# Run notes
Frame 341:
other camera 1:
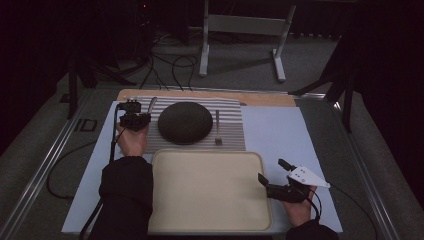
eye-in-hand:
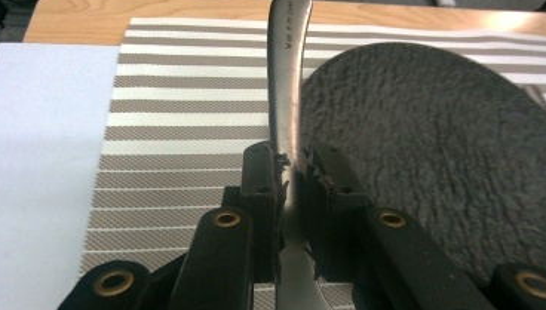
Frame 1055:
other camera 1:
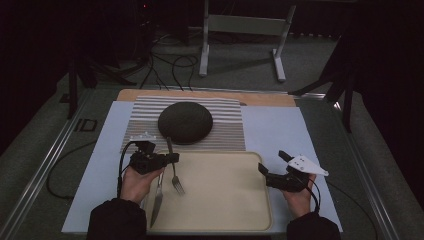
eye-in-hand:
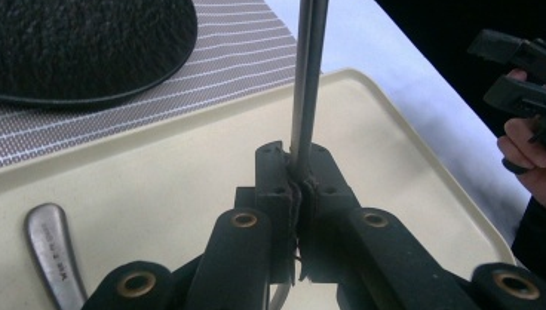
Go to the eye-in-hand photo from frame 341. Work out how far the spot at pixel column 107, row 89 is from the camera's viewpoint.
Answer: About 0.231 meters
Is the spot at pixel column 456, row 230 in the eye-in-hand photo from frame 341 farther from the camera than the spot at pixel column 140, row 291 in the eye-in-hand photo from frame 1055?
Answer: Yep
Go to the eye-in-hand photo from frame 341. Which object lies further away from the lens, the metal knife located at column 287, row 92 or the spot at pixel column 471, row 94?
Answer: The spot at pixel column 471, row 94
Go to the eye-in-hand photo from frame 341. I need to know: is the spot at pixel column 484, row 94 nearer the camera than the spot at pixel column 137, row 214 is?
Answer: Nope
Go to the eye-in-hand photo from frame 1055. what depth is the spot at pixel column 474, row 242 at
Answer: About 0.325 meters
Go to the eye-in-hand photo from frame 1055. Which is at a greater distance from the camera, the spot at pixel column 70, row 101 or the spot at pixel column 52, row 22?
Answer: The spot at pixel column 52, row 22
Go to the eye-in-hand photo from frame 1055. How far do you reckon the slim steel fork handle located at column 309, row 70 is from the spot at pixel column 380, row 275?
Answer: About 0.048 meters
